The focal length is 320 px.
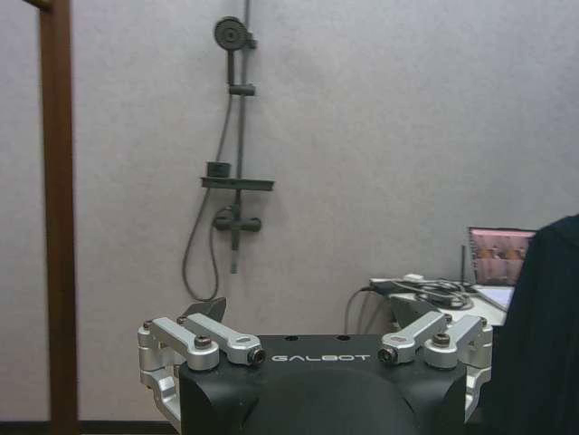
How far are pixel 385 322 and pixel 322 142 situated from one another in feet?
2.713

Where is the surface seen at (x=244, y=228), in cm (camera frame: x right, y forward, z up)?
(-15.1, 132.7, -4.2)

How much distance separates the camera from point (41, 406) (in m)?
1.347

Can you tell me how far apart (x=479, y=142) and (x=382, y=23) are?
67.5cm

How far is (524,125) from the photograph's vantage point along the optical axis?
1414 mm

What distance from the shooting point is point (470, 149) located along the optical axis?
1400mm

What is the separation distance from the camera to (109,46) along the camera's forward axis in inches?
50.07

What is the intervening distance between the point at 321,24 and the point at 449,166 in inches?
32.31

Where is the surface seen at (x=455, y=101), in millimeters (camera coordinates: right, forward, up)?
(766, 1378, 516)

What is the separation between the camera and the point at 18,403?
4.420ft

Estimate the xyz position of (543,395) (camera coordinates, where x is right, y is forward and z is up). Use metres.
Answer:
(0.654, 0.785, -0.440)

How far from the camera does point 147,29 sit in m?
1.277

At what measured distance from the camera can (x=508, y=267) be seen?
4.063 feet

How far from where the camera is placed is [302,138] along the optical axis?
134.9 cm

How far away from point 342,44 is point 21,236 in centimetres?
155.1

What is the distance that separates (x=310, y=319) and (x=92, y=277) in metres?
0.952

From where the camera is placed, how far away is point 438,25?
53.08 inches

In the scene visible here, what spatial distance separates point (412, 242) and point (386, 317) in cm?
35.0
